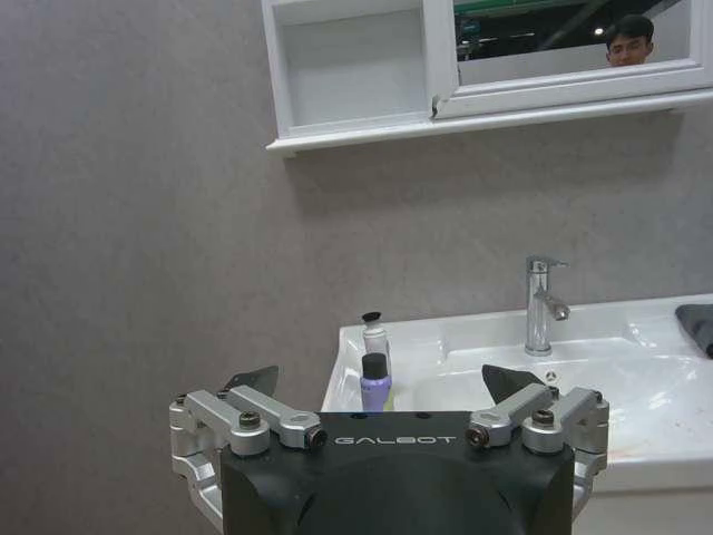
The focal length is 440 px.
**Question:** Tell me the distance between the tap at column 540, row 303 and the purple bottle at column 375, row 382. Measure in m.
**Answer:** About 0.411 meters.

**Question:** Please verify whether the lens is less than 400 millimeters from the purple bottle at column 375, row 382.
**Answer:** No.

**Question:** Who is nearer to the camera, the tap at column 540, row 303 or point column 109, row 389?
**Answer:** The tap at column 540, row 303.

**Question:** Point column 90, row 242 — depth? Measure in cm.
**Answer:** About 94.4 centimeters.

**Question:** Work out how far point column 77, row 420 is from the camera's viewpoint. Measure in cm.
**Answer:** About 102.5 centimeters.

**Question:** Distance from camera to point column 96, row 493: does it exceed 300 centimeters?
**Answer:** No.

